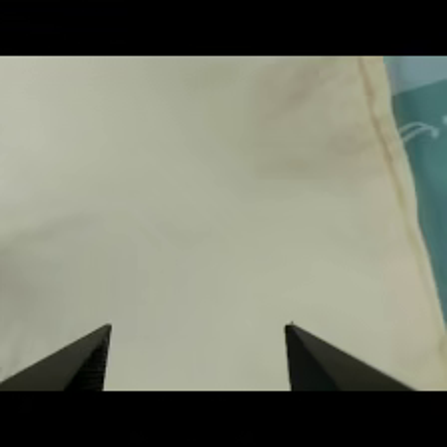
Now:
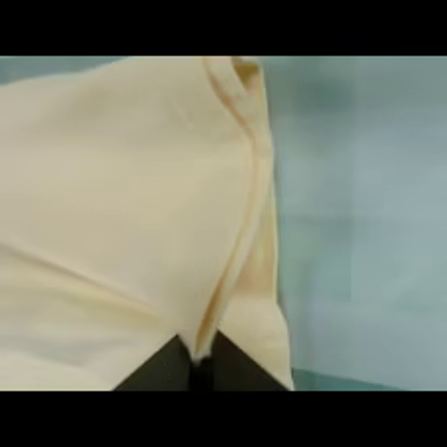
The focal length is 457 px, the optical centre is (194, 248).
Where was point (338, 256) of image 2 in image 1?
out of view
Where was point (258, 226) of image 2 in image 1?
out of view
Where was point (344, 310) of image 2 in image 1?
out of view
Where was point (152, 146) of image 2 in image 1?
out of view
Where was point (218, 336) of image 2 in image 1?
on the gripper
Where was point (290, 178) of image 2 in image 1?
out of view
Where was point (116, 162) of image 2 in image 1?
out of view
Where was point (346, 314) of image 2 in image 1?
out of view
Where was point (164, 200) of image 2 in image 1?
out of view
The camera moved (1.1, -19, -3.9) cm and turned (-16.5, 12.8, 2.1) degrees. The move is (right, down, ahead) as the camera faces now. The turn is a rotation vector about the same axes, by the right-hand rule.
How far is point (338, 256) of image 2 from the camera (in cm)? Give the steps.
Same point in image 1: out of view, so can't triangulate
Depth ≈ 19.9 cm
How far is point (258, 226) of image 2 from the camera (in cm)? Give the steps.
Same point in image 1: out of view, so can't triangulate
Depth ≈ 20.8 cm
